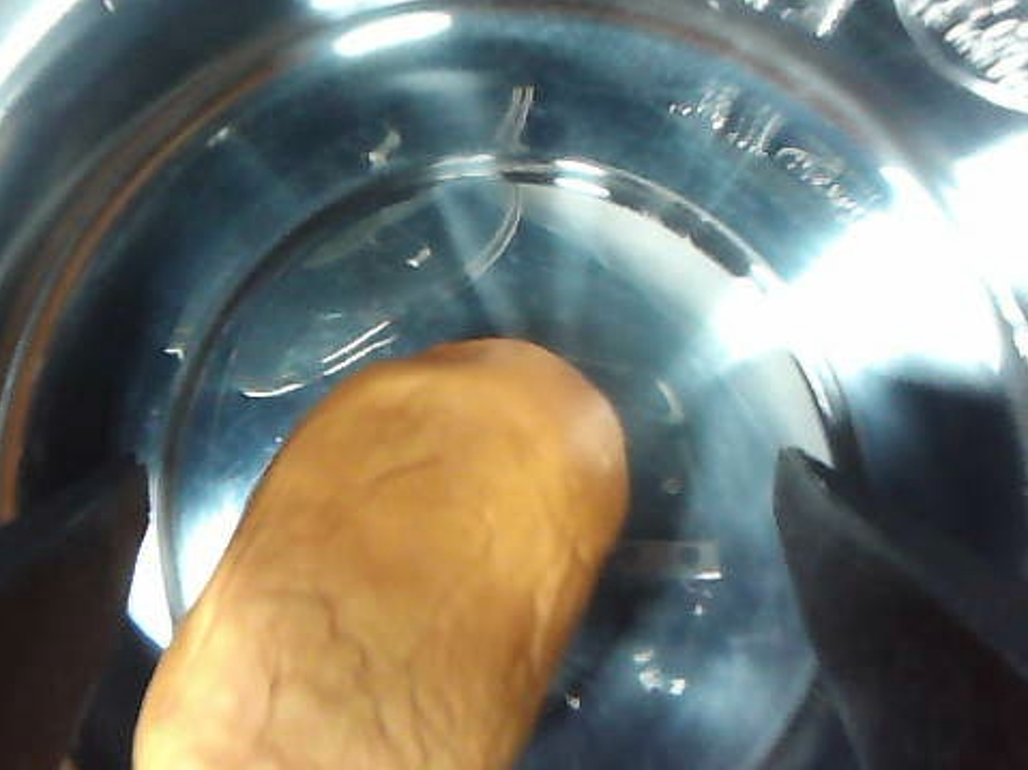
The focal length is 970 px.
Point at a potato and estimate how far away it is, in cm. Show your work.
Pixel: (385, 618)
Opposite edges: (245, 517), (559, 654)
Apparent size = √((559 - 245)² + (654 - 517)²) = 343 px
True size ≈ 4.5 cm
Depth = focal length · true size / apparent size = 970 · 4.5 / 343 = 12.7 cm
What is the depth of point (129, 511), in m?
0.12
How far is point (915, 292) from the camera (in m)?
0.16
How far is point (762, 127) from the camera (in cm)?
16.6
